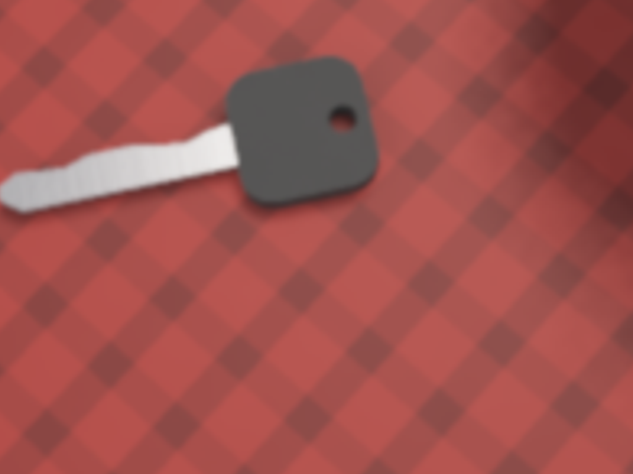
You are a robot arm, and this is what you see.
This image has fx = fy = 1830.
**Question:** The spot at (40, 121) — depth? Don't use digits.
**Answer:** twenty-six centimetres

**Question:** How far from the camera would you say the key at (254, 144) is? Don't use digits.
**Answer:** twenty-six centimetres

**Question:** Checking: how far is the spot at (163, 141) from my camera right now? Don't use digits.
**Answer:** twenty-six centimetres

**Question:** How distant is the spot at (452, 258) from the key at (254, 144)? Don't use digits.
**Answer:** three centimetres

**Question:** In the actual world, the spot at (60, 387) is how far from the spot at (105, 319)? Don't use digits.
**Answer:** one centimetre

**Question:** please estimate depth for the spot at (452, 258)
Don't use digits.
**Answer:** twenty-five centimetres

